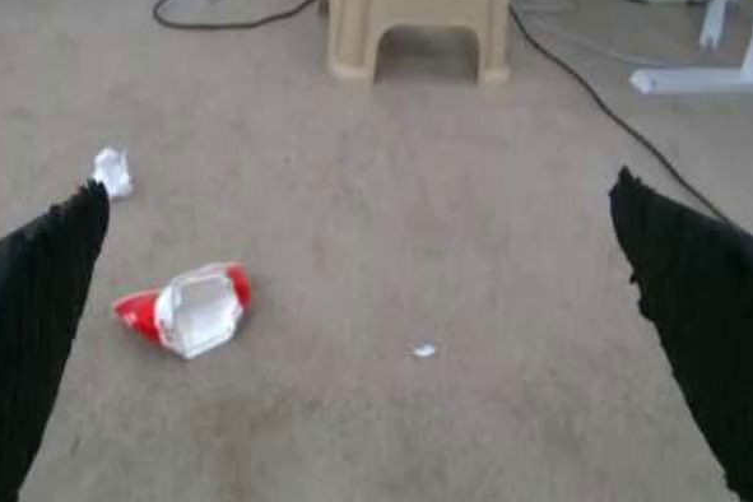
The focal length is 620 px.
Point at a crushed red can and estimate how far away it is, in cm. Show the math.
Pixel: (191, 316)
Edge pixels: (141, 334), (250, 290)
Size in pixels = sqrt((250 - 141)^2 + (334 - 290)^2) = 118 px
Real size ≈ 13.2 cm
Distance from the camera = focal length * real size / size in pixels = 620 * 13.2 / 118 = 69.4 cm
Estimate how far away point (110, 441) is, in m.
0.646
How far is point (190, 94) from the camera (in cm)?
117.7
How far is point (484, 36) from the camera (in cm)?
122.9
